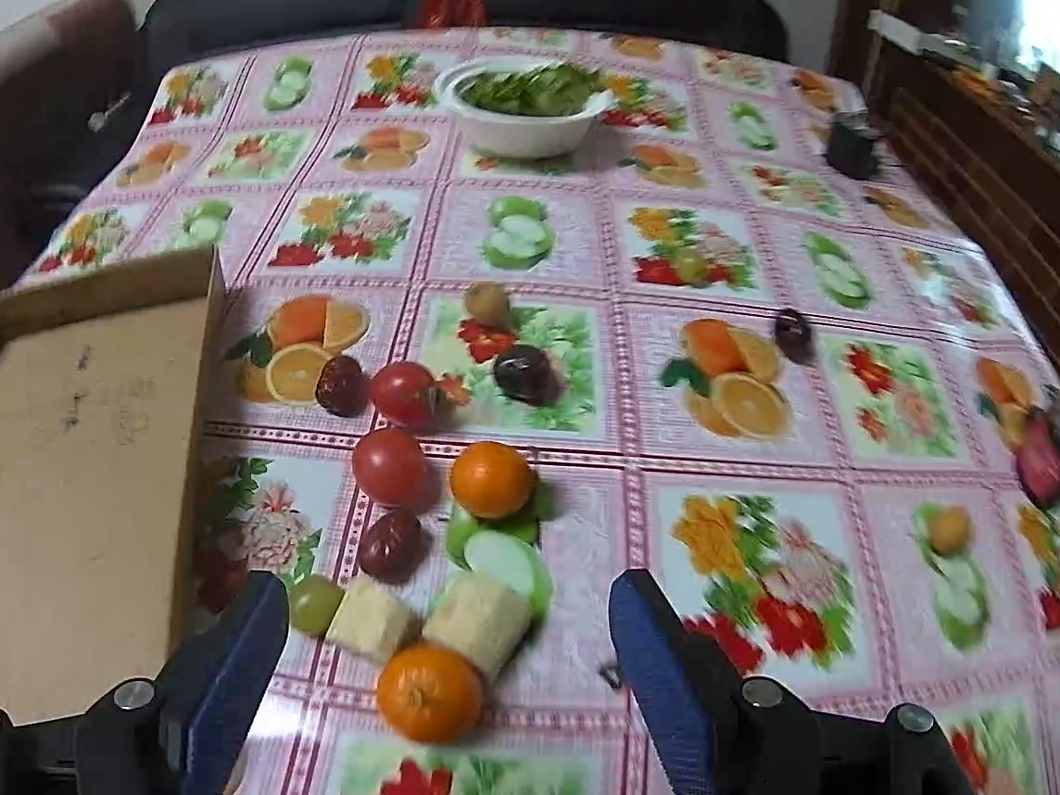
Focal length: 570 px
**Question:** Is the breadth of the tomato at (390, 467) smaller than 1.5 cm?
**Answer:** no

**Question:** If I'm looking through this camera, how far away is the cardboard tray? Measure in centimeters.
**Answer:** roughly 22.1 cm

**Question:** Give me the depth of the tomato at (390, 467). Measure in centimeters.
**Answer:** roughly 23.8 cm

